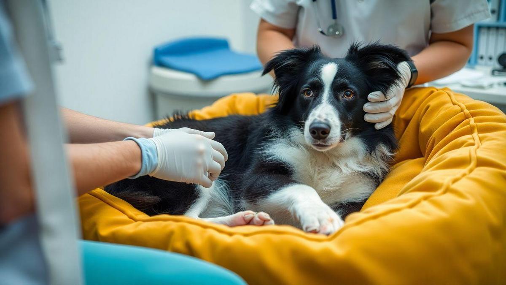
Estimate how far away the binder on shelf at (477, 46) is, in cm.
320.7
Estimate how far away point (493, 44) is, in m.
3.174
